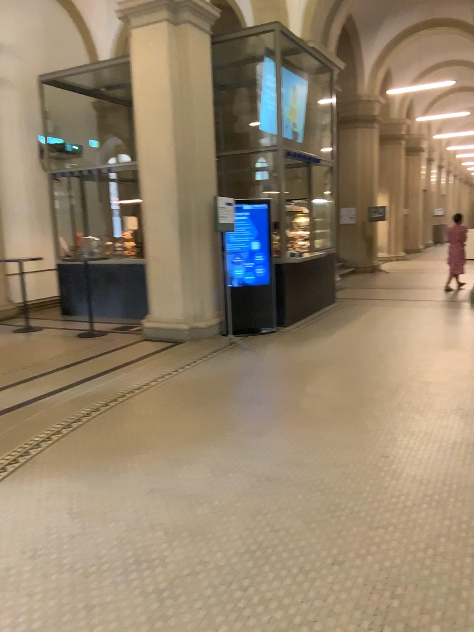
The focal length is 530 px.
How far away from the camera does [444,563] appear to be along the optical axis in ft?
7.47

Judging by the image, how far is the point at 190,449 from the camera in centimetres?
353

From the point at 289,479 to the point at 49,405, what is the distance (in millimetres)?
2351

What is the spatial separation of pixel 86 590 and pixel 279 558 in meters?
0.83

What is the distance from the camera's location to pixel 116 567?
2.33m

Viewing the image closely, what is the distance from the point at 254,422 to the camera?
397 cm

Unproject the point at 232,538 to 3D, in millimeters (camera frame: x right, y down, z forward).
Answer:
(-28, 1071, 2514)

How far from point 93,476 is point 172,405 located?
4.21 ft

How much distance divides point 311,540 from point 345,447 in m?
1.09

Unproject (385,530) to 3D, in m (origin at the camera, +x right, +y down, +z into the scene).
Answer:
(0.71, 1.04, 2.53)

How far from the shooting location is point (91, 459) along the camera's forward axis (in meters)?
3.43

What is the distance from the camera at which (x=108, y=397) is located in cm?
462

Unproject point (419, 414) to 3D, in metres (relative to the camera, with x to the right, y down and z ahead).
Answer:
(1.37, 0.76, 3.95)

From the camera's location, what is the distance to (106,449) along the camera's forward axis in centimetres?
357

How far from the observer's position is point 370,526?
2574mm

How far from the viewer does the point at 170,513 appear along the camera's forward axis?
9.02 feet
